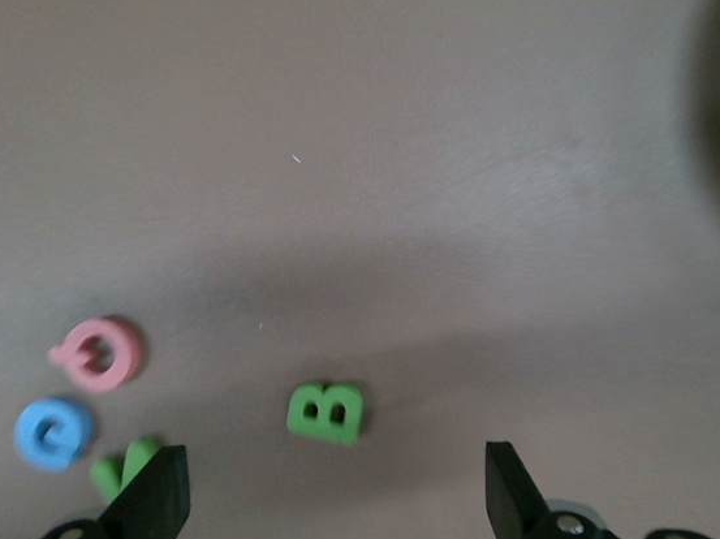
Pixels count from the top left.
[request] The gripper needs to line up with the blue round letter; what side-to-side move does that take? Report lengths in centimeters. Format: JSON Use signs: + is right.
[reply] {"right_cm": -13.5}
